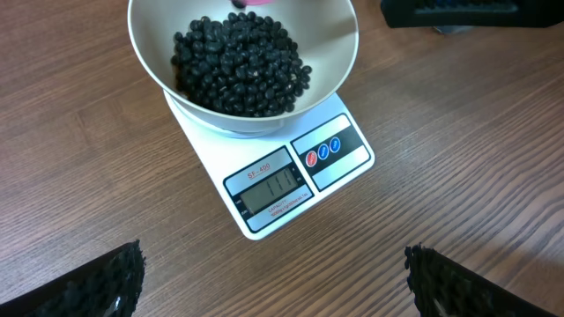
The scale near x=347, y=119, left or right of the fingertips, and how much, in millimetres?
right: 66 millimetres
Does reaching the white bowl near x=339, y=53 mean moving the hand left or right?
right
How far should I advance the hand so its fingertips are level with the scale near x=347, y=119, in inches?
8.2 inches
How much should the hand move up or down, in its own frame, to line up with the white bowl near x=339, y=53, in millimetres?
up: 47 millimetres
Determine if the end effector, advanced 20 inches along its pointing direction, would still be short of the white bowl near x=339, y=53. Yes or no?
no
